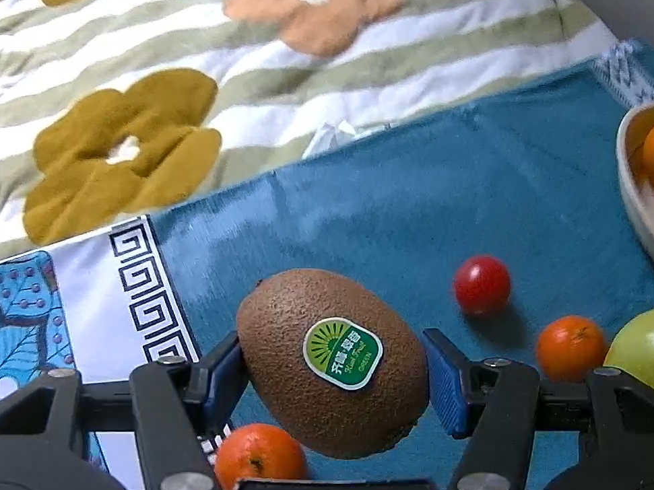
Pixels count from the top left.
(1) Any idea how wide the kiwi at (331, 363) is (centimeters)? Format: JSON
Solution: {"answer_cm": 6.1}
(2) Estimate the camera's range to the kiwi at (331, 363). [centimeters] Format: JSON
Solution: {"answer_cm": 12.7}
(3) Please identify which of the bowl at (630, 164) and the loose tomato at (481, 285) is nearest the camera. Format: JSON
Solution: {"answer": "loose tomato"}
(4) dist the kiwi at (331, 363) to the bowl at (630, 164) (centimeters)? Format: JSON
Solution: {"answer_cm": 29.5}
